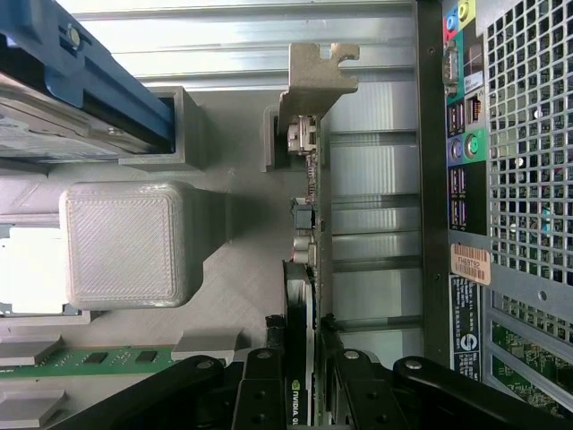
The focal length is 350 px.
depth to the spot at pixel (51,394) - 21.6 cm
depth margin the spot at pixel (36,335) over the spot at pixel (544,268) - 7.8 cm
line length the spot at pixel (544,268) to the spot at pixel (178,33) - 22.9 cm
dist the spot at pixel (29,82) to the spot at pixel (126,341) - 17.9 cm
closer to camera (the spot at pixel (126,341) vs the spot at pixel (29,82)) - the spot at pixel (29,82)
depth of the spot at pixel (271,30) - 21.8 cm
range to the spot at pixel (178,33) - 21.7 cm
